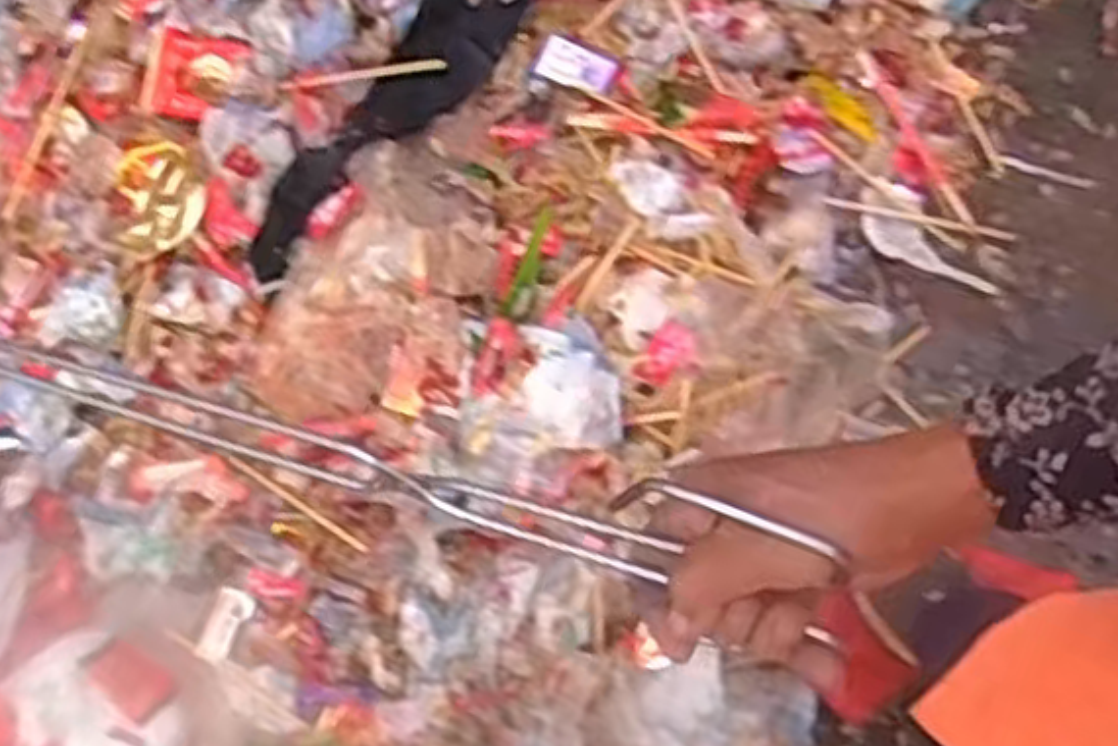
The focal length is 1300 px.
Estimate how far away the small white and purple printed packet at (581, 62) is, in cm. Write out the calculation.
Endpoints: (539, 51), (614, 86)
Physical size: about 8.8 cm
Size in the image = sqrt((614 - 539)^2 + (86 - 51)^2) = 83 px
Distance from the camera = focal length * physical size / size in the image = 1300 * 8.8 / 83 = 137.8 cm
